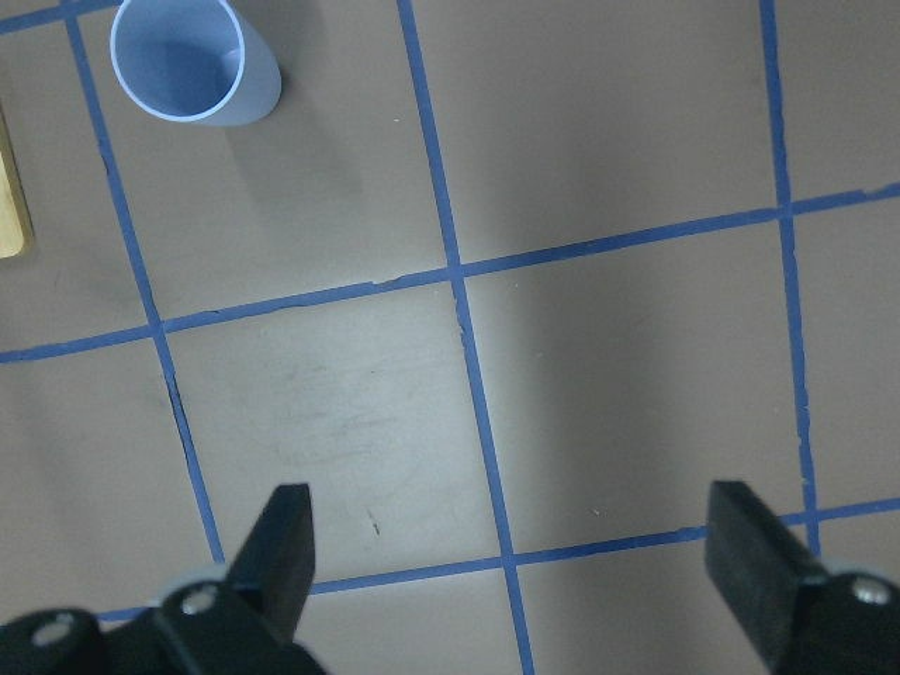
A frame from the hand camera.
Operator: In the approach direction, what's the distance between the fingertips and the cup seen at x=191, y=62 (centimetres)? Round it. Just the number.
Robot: 33
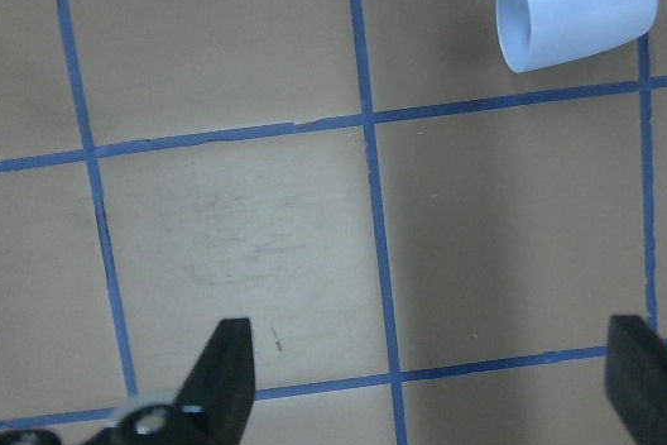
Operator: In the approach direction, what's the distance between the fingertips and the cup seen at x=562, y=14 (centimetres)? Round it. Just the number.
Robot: 30
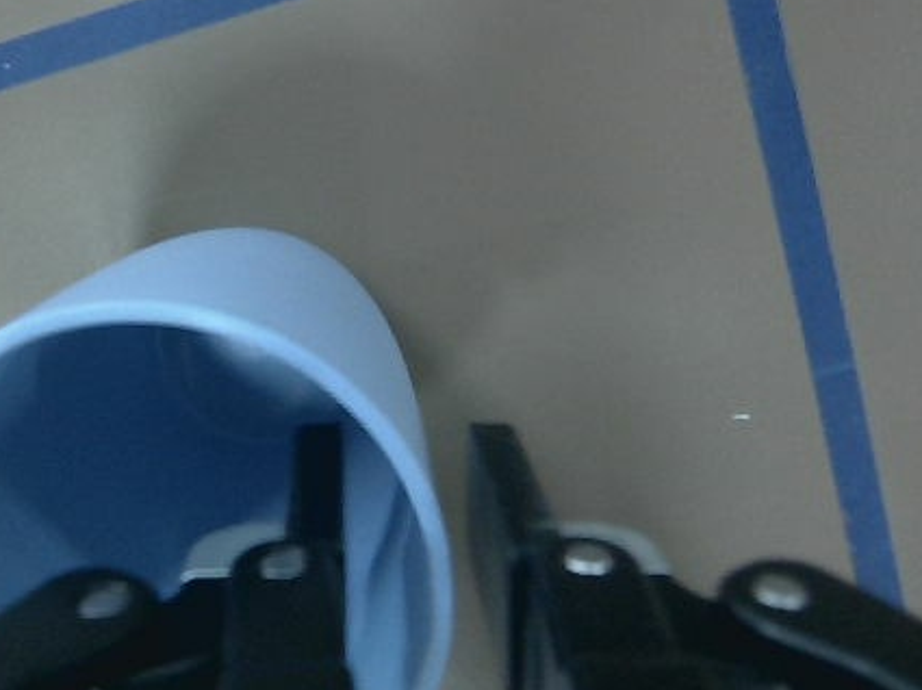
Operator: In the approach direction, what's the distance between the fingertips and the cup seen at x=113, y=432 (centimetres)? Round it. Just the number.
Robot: 5
